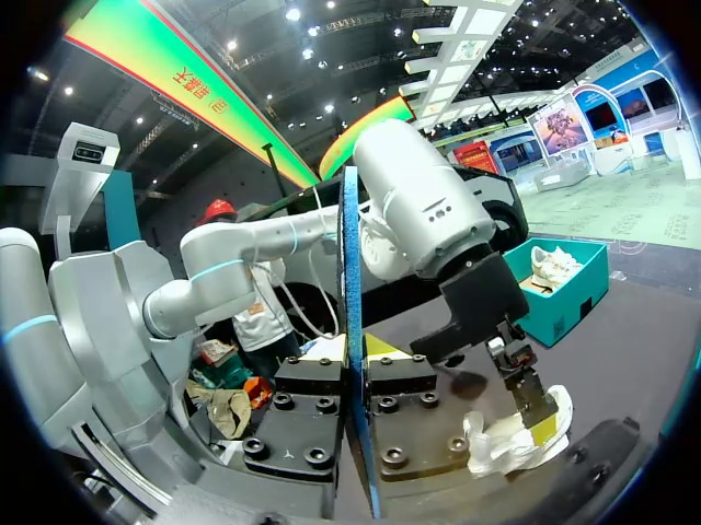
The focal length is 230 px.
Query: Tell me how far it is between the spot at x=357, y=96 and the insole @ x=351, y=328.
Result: About 7.28 meters
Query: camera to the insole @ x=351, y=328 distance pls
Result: About 0.10 meters
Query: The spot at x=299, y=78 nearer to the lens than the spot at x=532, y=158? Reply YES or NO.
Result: YES
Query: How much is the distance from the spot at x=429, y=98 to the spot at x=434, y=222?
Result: About 7.74 meters
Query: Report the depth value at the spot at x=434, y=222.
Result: About 0.19 meters
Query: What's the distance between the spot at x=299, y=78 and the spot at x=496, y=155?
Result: About 6.21 meters
